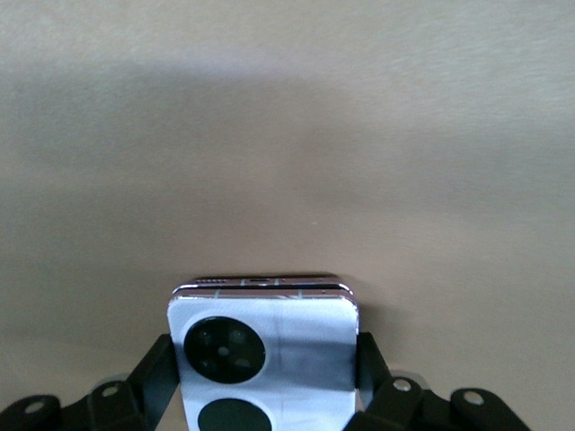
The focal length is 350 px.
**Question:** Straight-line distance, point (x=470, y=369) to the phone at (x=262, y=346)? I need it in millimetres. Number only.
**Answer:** 95

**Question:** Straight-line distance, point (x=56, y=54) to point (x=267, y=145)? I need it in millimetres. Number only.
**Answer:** 80

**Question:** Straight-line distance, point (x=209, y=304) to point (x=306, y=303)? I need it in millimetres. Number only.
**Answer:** 36

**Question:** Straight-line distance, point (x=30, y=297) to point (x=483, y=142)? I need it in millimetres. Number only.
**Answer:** 198

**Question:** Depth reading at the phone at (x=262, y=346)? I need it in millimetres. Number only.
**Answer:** 132

